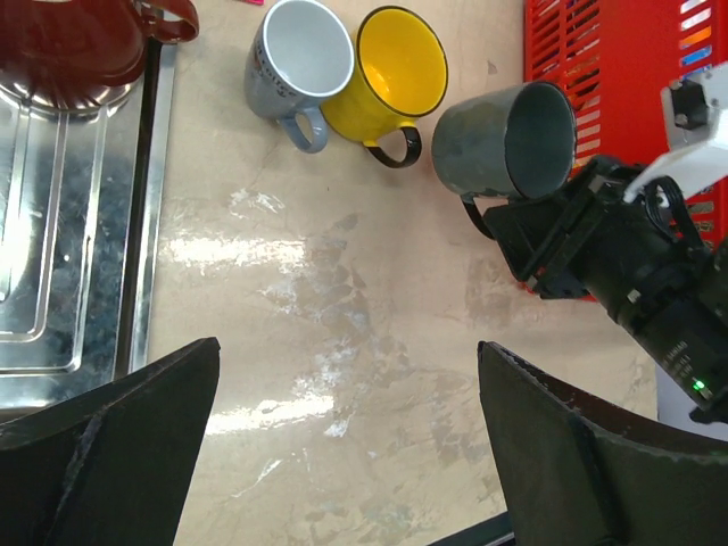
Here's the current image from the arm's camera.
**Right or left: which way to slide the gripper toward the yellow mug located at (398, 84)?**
right

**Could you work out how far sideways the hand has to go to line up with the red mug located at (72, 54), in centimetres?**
16.9 cm left

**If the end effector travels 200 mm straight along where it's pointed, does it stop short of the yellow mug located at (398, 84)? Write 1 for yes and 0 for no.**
1

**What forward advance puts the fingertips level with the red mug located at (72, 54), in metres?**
0.195 m

